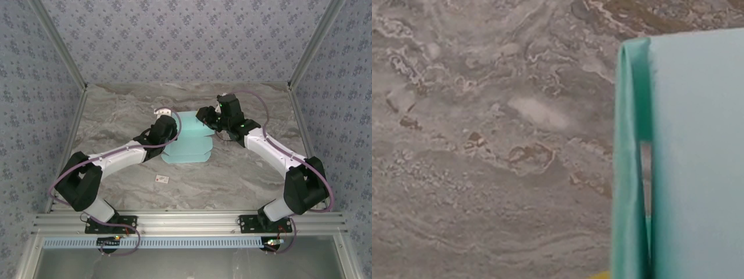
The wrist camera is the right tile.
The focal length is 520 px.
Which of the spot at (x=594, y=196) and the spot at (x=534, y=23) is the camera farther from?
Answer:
The spot at (x=534, y=23).
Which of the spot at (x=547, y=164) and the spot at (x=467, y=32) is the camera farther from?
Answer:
The spot at (x=467, y=32).
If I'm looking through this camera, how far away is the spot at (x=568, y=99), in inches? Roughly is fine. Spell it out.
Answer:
Eleven inches.
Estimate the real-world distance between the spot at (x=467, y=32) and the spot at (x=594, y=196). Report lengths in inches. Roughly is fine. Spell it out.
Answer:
Five inches.
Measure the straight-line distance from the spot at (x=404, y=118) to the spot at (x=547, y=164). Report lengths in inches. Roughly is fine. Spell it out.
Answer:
Three inches.
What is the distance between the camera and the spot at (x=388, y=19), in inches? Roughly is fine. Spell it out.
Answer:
Twelve inches.
